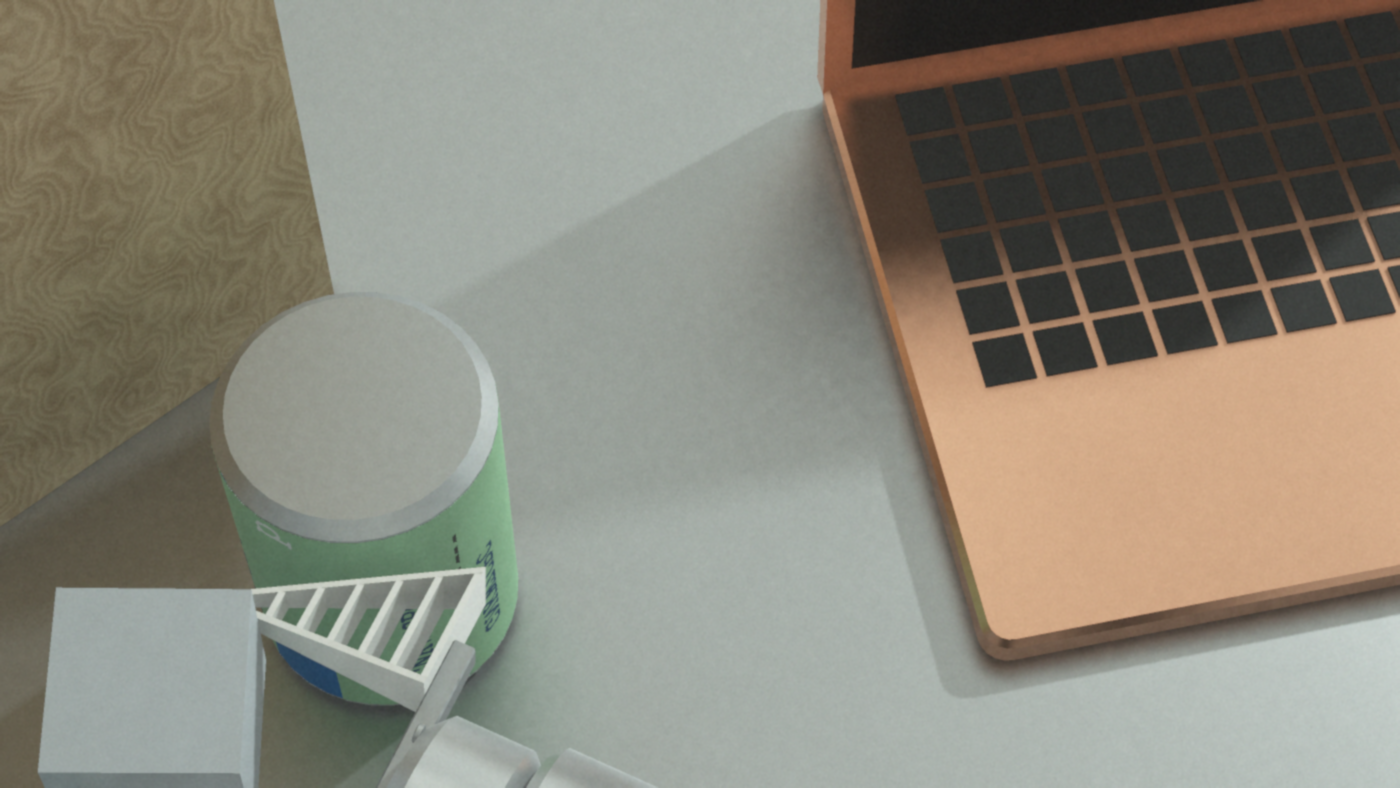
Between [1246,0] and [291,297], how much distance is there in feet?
1.056

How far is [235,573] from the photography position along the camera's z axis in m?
0.768

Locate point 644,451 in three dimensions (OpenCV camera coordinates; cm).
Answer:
(-1.7, 1.7, 79.0)

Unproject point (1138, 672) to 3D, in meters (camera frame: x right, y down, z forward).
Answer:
(0.126, 0.080, 0.755)

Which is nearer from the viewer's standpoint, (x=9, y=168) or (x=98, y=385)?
(x=9, y=168)

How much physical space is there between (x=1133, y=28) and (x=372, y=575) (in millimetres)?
332

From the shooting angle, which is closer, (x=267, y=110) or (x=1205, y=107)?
(x=267, y=110)

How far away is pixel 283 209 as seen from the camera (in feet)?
2.498

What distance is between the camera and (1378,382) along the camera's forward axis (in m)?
0.790

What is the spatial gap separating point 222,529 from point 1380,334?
1.162 ft

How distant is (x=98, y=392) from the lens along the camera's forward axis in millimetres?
761

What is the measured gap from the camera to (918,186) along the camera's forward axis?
82.5 cm

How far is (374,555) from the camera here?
2.173 ft

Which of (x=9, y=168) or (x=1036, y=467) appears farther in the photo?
(x=1036, y=467)

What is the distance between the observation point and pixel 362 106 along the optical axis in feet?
2.799

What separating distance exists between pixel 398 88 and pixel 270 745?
0.232 meters

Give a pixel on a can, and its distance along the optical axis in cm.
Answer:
(366, 463), 66.1 cm

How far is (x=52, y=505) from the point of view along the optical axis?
778 millimetres
